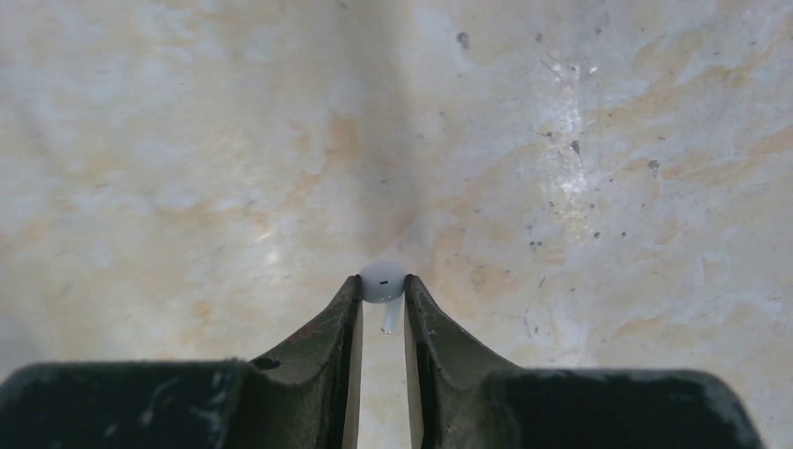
Input: From the tips of the fingers, how far is it to the tiny white plastic earbud? In mm, please. Number only.
Output: 8
